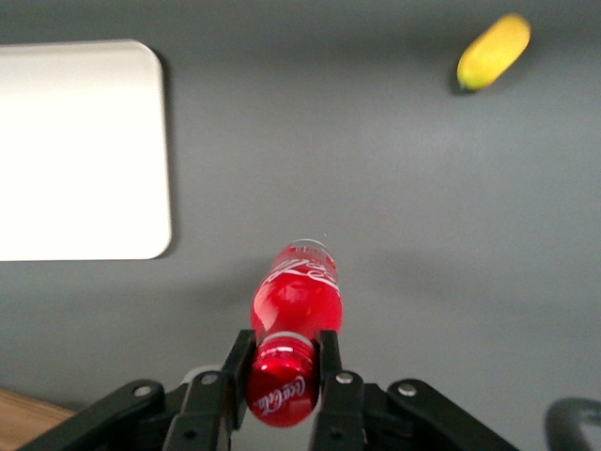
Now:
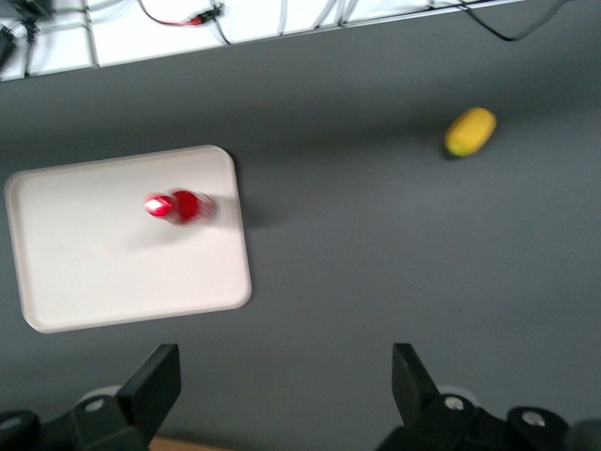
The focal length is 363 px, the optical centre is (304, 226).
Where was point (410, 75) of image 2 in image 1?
out of view
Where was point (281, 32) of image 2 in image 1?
out of view
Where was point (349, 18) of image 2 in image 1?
out of view
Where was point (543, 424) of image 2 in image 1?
on the gripper
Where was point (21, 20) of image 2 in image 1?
out of view
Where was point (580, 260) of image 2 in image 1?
out of view
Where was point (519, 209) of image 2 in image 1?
[544, 175]
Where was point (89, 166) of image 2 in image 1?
out of view
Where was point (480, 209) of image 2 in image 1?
[489, 168]
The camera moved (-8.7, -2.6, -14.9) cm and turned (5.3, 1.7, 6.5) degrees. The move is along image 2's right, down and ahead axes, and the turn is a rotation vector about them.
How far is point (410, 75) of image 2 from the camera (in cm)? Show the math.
In image 1: out of view, so can't triangulate
Estimated depth ~ 59.5 cm
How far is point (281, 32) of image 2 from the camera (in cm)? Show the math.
In image 1: out of view, so can't triangulate
Estimated depth ~ 59.2 cm
